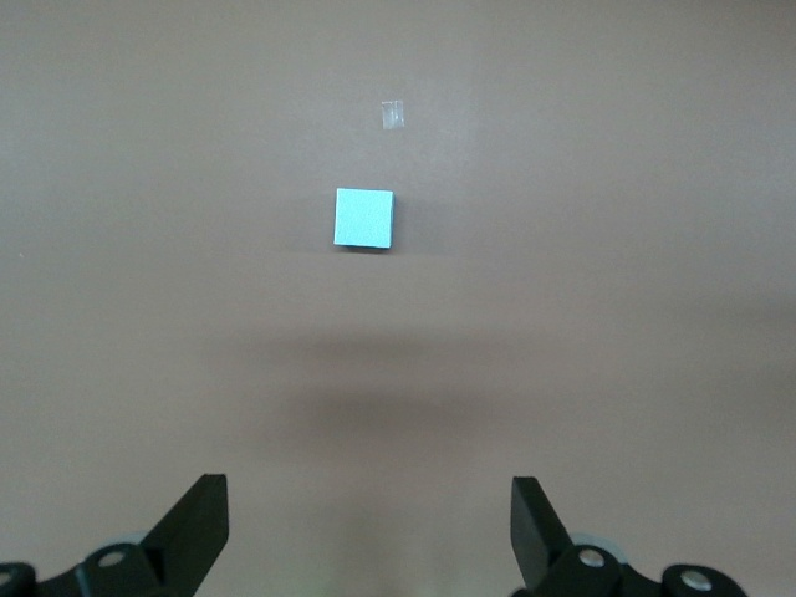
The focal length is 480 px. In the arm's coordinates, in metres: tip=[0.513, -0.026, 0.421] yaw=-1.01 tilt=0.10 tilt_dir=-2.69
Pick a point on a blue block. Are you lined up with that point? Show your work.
Blue block: pixel (363, 217)
Going straight down, the gripper lands at: (397, 287)
Offset right in the image ≈ -0.033 m
Offset up in the image ≈ 0.086 m
Image right, in the arm's axes = (cos(yaw), sin(yaw)) = (cos(-1.01), sin(-1.01)) = (0.532, -0.847)
Image up, in the arm's axes = (-sin(yaw), cos(yaw)) = (0.847, 0.532)
Move = offset right × image right + offset up × image up = -0.033 × (0.532, -0.847) + 0.086 × (0.847, 0.532) = (0.055, 0.074) m
New position = tip + move = (0.513, -0.026) + (0.055, 0.074) = (0.568, 0.048) m
Distance to move = √(0.055² + 0.074²) = 0.092 m
Lined up (within 0.02 m)? 0.092 ≥ 0.02, so no
